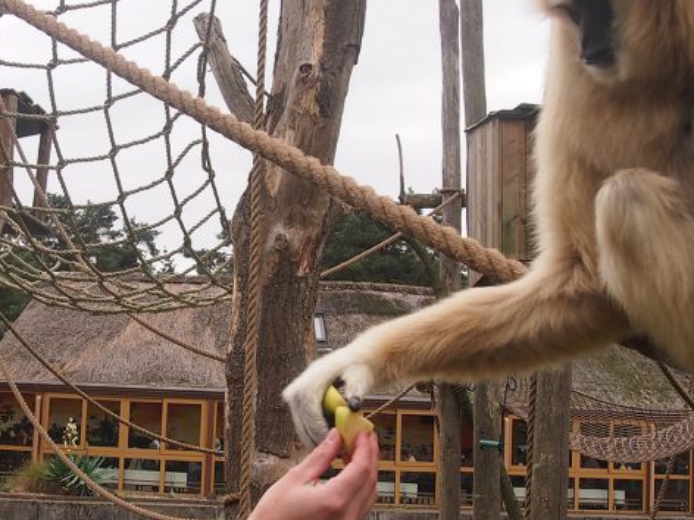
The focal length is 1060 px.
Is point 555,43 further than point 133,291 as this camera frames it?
No

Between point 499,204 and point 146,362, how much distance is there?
16230 mm

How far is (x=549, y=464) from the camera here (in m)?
3.73

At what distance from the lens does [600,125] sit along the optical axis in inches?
74.4

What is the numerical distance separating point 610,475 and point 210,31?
15664mm

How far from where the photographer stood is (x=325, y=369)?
1.73 m

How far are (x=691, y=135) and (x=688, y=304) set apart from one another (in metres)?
0.28

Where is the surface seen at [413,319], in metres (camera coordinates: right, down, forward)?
(0.11, 0.10, 1.85)

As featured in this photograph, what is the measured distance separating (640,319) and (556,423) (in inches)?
80.1

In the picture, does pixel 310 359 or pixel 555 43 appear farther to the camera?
pixel 310 359

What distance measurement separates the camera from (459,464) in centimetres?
559

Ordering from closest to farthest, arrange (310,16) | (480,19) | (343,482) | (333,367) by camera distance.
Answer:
(343,482)
(333,367)
(310,16)
(480,19)

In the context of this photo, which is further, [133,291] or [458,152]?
[458,152]

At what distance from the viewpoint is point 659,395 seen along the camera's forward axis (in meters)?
19.4

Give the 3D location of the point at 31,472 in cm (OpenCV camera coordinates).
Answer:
(-516, 348, 1675)

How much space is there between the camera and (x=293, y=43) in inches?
137

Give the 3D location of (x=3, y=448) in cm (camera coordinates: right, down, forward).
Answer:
(-627, 345, 1866)

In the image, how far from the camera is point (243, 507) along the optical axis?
10.5 feet

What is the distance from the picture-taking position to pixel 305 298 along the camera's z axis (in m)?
3.45

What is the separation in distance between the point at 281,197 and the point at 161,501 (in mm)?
13217

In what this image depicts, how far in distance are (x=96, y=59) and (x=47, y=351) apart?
60.8 feet

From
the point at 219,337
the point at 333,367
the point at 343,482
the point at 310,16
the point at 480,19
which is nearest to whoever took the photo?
the point at 343,482

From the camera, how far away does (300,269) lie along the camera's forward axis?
3397 mm
